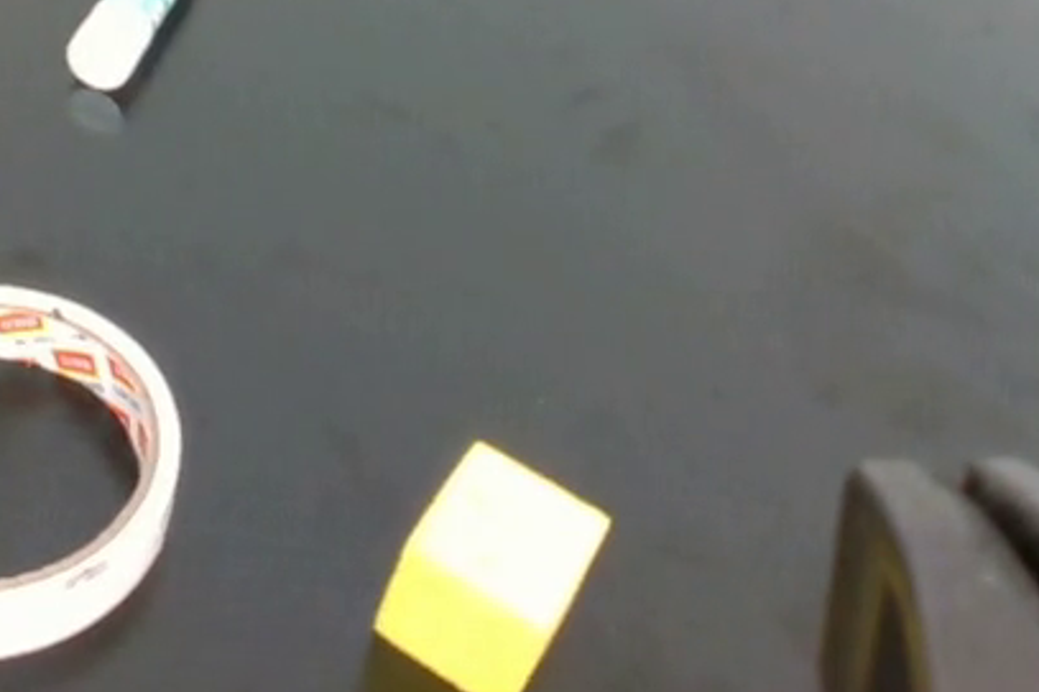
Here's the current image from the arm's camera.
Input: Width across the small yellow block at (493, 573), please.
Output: About 3.7 centimeters
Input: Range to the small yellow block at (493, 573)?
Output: About 33.6 centimeters
